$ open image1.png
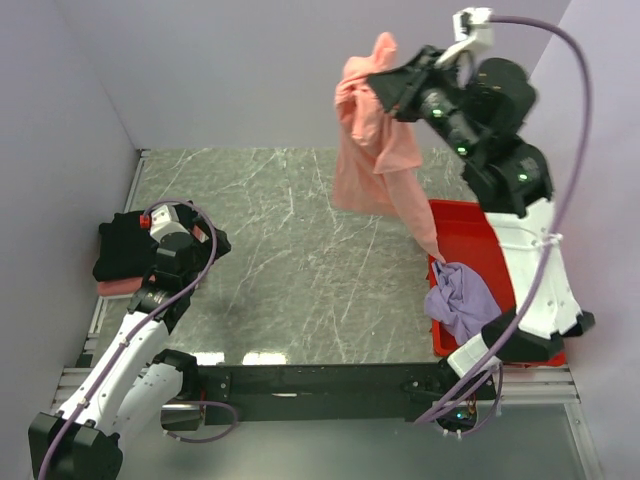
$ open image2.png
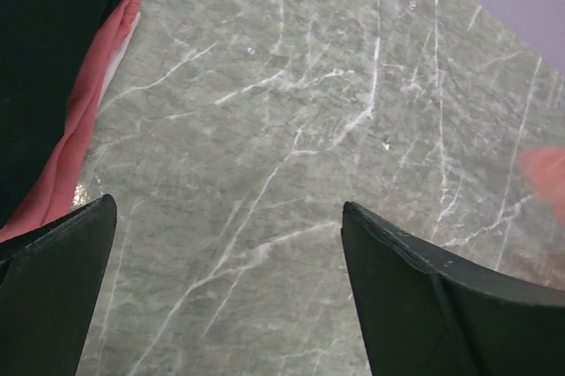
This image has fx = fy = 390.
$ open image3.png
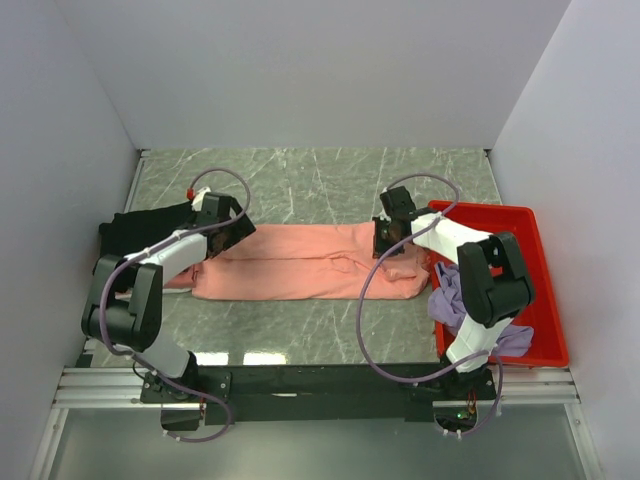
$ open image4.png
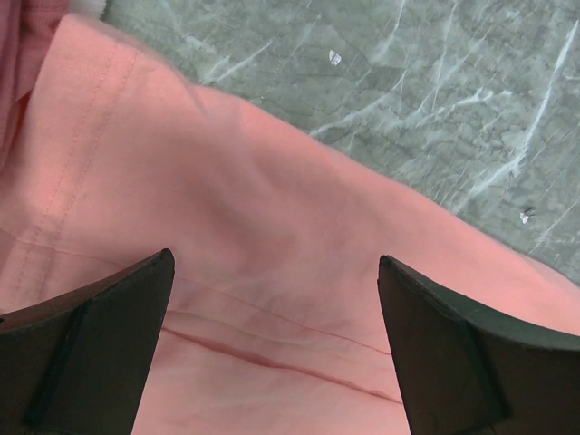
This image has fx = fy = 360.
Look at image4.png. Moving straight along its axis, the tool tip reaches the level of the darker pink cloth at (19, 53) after 1.1 in.
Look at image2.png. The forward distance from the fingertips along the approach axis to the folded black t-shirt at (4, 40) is 2.9 in.
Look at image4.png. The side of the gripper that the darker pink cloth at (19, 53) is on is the left.
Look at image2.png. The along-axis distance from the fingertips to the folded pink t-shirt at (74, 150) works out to 2.8 in.
